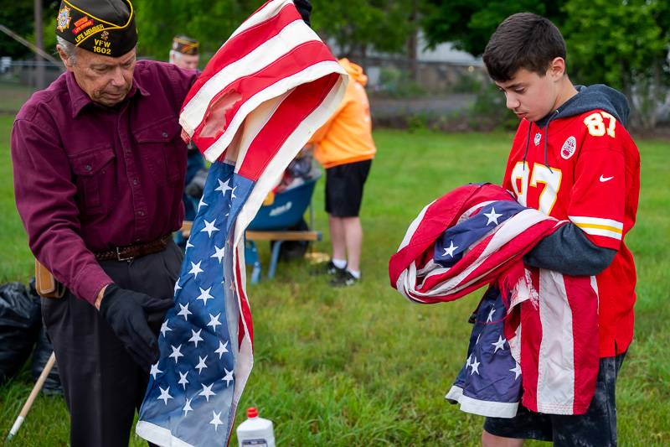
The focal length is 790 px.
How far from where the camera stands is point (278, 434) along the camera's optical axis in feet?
13.8

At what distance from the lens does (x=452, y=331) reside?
5.78 meters

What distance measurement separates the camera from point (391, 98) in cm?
2452

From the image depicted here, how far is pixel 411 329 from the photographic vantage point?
5828 millimetres

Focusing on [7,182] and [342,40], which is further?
[342,40]

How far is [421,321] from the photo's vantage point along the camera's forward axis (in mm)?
6016

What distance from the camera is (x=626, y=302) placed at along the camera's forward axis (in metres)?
2.77

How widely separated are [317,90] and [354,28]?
83.4ft

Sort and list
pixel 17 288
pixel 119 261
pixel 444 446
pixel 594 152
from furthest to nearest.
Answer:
pixel 17 288 → pixel 444 446 → pixel 119 261 → pixel 594 152

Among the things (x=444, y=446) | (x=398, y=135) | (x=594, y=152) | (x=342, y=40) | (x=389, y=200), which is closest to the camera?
(x=594, y=152)

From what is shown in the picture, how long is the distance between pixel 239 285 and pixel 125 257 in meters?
0.50

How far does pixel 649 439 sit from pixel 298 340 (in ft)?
8.26

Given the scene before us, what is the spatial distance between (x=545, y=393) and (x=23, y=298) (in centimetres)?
356

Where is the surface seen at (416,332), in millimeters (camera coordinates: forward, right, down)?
(5777, 595, 794)

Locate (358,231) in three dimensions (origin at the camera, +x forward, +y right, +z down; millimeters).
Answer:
(7312, 213, 70)

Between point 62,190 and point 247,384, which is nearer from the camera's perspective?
point 62,190

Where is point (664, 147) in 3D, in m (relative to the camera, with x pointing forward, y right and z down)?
(18.14, 7.55, -1.74)

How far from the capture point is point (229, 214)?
2.93 m

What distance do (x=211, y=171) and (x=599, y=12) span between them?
791 inches

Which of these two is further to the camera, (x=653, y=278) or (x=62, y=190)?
(x=653, y=278)

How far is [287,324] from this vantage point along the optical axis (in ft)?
19.7

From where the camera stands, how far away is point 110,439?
3133 mm

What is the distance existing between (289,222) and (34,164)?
4.93m
